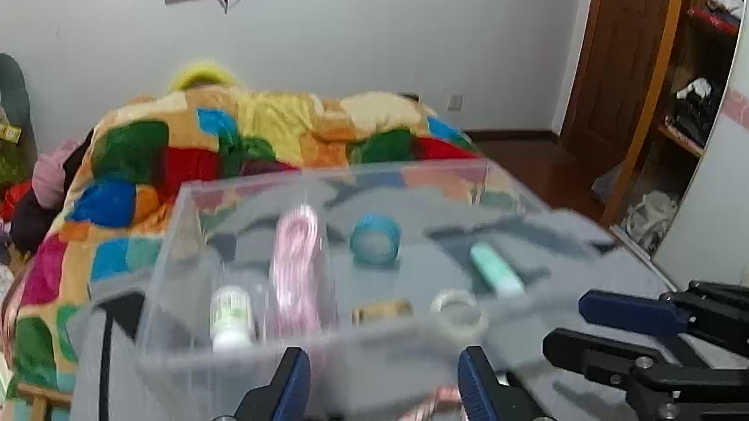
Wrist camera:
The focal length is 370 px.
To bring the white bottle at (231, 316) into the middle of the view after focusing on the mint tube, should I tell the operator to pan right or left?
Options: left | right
left
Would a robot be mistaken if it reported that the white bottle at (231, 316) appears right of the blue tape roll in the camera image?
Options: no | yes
yes
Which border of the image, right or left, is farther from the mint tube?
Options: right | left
left
